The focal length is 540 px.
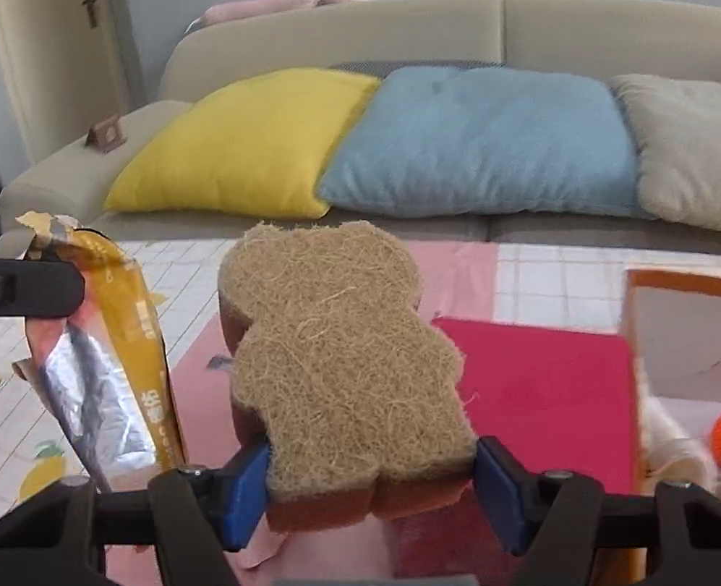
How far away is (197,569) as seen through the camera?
61 mm

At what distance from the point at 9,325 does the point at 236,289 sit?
0.638 meters

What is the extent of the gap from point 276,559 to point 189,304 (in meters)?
0.354

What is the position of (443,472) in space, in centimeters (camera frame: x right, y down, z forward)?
(2.0, 4.4, 12.8)

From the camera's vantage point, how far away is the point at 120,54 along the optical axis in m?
2.787

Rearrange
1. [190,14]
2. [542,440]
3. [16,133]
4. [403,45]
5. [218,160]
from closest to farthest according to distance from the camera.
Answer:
1. [542,440]
2. [218,160]
3. [403,45]
4. [190,14]
5. [16,133]

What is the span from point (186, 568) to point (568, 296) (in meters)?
0.499

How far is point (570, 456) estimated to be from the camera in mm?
215

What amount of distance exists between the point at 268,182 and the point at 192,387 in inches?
13.58

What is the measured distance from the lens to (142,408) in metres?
0.144

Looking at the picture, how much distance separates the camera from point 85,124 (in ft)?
8.742

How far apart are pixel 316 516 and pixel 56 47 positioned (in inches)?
121.24

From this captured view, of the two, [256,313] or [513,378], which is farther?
[513,378]

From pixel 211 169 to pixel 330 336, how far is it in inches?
26.44

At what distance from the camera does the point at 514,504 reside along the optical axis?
95 mm

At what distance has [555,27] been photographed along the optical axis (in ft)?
3.633

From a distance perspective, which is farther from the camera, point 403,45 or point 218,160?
point 403,45

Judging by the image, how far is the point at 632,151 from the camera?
618 millimetres

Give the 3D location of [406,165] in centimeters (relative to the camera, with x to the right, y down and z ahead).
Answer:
(5.6, -16.1, 66.8)

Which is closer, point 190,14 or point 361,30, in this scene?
point 361,30

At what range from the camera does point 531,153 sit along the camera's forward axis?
626 millimetres

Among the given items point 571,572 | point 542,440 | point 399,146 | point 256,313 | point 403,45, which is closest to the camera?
point 571,572

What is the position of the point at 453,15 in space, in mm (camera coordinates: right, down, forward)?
(218, -676, 1183)
